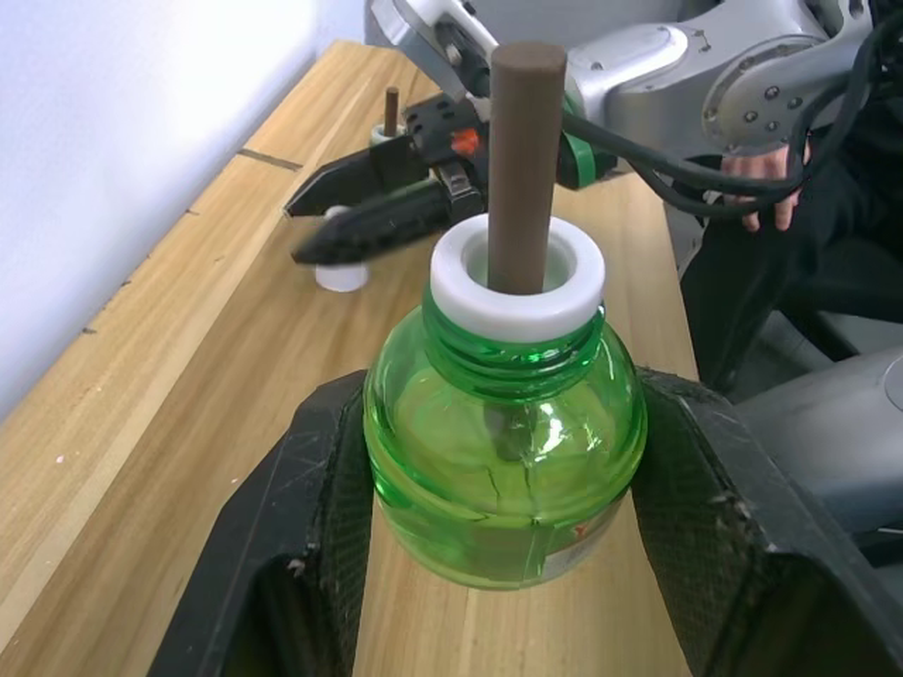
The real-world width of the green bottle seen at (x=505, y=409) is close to 0.039 meters.
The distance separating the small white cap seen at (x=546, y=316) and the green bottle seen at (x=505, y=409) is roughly 0.015 meters.
